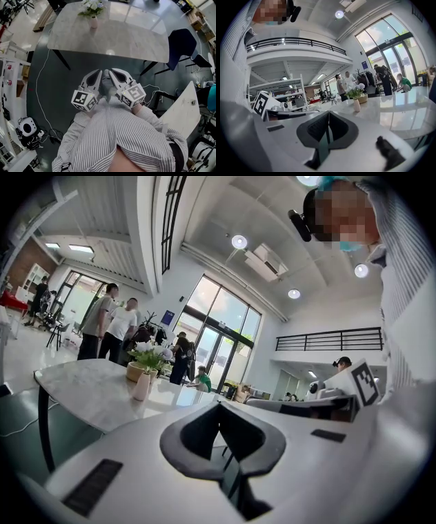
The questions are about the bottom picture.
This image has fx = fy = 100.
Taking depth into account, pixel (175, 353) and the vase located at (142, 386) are 1.8 m apart.
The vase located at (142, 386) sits 0.4 m from the camera.
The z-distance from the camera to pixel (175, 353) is 2.1 m.
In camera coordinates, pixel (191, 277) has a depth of 3.5 m.
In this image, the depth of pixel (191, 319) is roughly 3.8 m.
